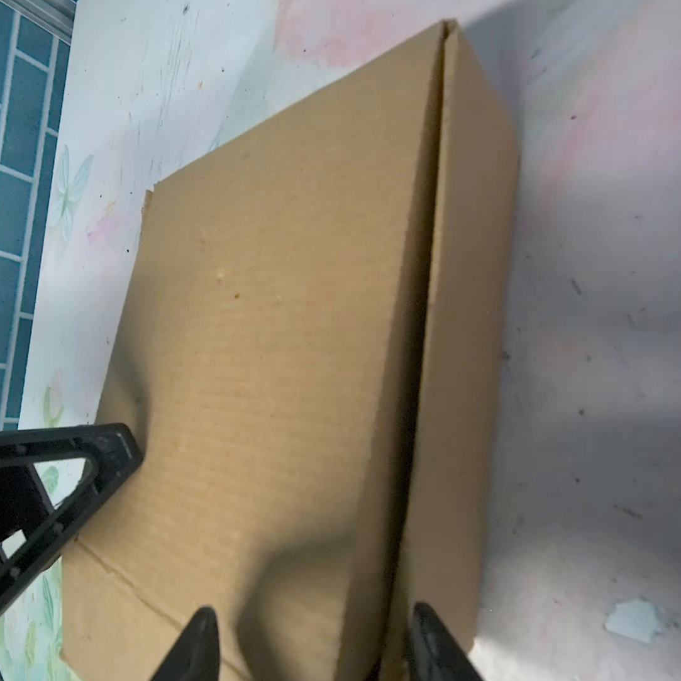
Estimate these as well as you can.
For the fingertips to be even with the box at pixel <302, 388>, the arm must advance 3.2 centimeters.
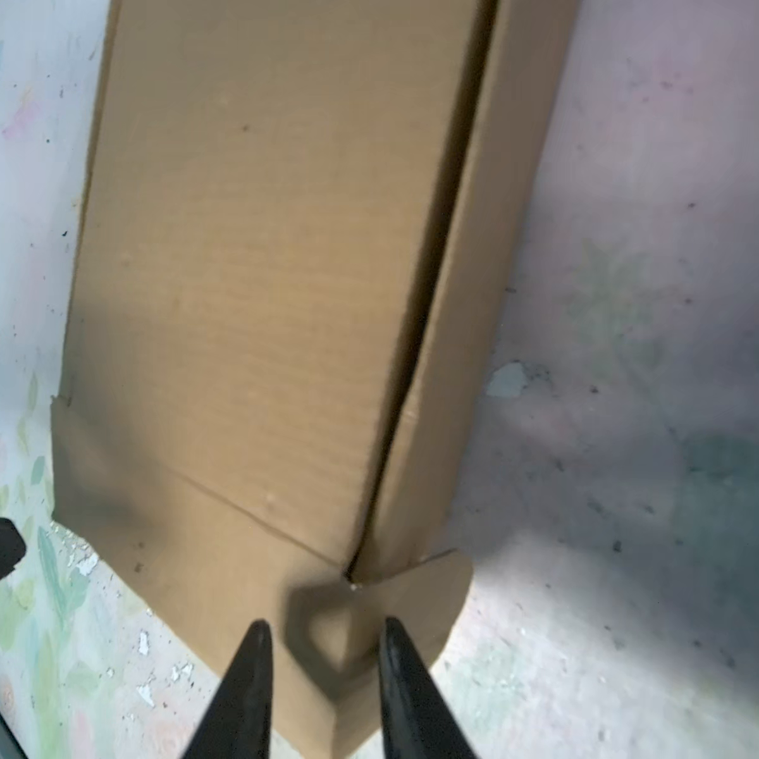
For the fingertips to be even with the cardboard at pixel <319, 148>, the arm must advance 4.9 centimeters.
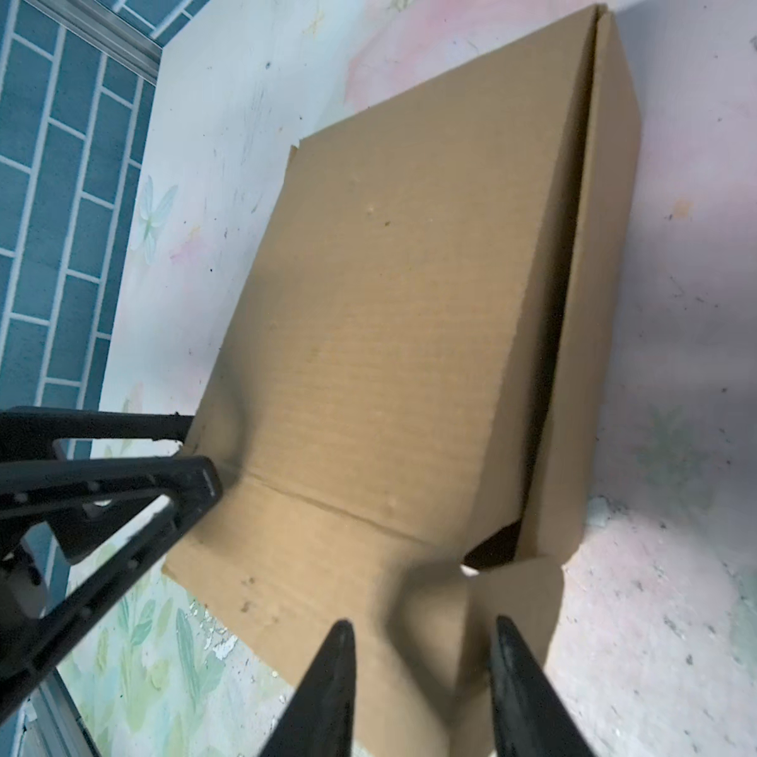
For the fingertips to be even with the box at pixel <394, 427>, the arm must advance 4.1 centimeters.
